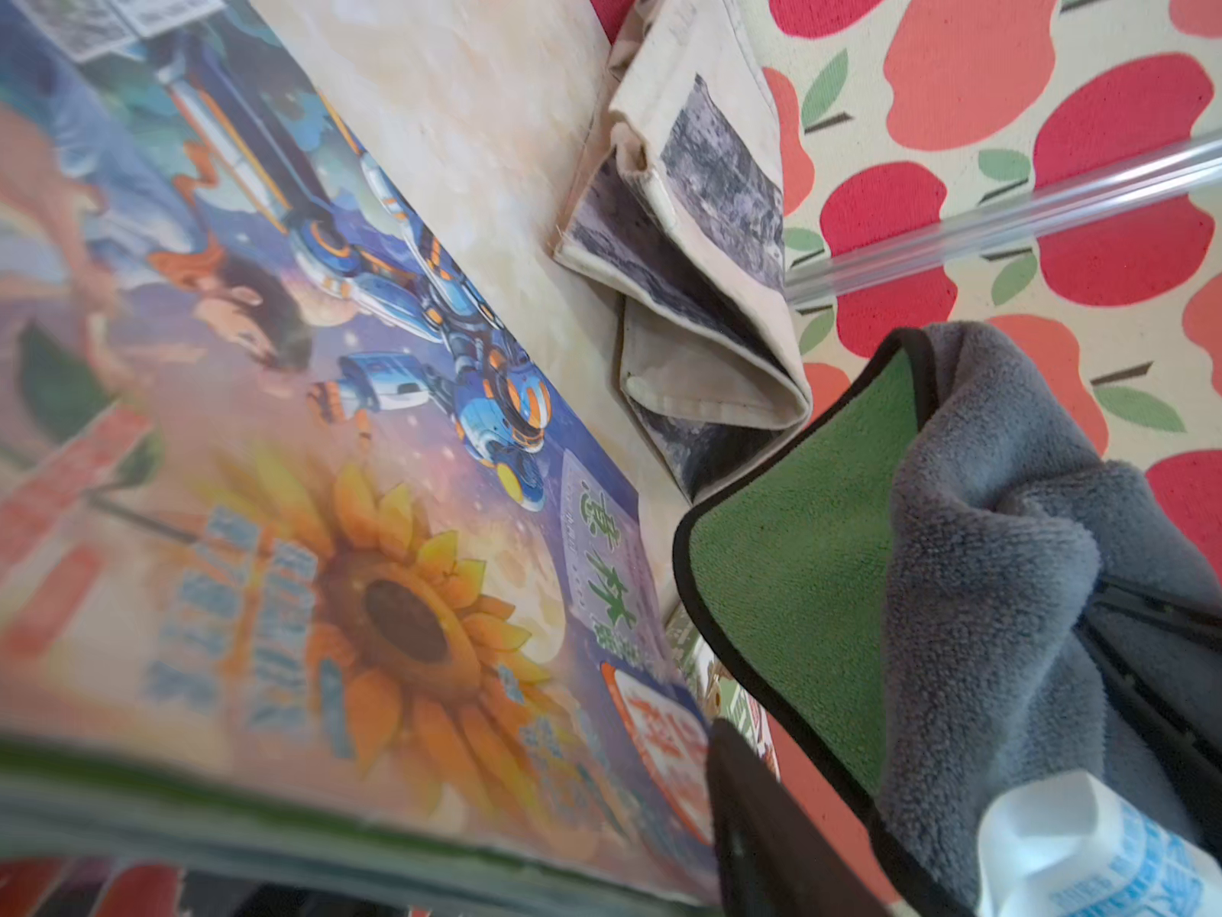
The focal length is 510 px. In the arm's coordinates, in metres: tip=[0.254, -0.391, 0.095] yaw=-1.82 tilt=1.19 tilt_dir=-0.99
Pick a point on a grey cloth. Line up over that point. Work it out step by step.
Grey cloth: at (984, 600)
Spot straight below the gripper: (306, 705)
Gap right in the image ~ 0.072 m
Gap up in the image ~ 0.024 m
Image right, in the arm's axes = (cos(yaw), sin(yaw)) = (cos(-1.82), sin(-1.82)) = (-0.247, -0.969)
Image up, in the arm's axes = (-sin(yaw), cos(yaw)) = (0.969, -0.247)
Move = gap right * image right + gap up * image up = 0.072 * (-0.247, -0.969) + 0.024 * (0.969, -0.247) = (0.005, -0.076) m
Goal = tip + move = (0.254, -0.391) + (0.005, -0.076) = (0.259, -0.467) m
Distance to move = sqrt(0.005**2 + (-0.076)**2) = 0.076 m
Lined up already (within 0.02 m)? 0.076 >= 0.02, so no
